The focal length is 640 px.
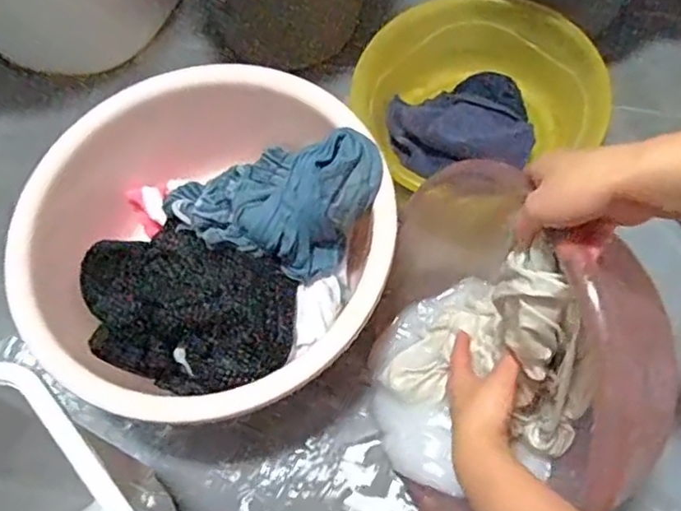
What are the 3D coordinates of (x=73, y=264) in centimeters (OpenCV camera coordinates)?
(-35.5, 1.2, 86.7)

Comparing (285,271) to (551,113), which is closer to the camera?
(285,271)

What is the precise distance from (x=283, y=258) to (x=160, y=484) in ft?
0.888

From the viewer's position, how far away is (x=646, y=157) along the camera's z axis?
35.9 centimetres

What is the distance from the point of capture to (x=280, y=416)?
2.352 ft

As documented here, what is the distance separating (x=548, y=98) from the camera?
81.3 centimetres

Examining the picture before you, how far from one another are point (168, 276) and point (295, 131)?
0.371 meters

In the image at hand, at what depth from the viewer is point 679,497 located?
649mm

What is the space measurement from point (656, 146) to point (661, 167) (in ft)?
0.047

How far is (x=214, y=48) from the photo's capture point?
0.934m

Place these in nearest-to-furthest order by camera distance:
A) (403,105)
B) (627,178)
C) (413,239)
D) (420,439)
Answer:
(627,178) < (420,439) < (413,239) < (403,105)

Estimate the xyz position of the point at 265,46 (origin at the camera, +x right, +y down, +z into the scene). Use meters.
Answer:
(-0.108, -0.303, 0.930)

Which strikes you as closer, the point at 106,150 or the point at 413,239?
the point at 413,239

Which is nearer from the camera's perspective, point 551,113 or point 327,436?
point 327,436

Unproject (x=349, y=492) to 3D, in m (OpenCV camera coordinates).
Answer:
(0.011, 0.256, 0.686)

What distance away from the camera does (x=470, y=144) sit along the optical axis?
0.764 m

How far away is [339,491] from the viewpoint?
68.7cm

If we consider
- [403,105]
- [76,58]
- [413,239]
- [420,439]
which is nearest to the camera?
[420,439]

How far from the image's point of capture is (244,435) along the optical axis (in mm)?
712

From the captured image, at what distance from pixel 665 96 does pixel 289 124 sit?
0.530 meters

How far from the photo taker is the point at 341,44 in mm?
946

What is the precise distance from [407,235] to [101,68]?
20.87 inches

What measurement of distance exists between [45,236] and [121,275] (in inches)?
8.74
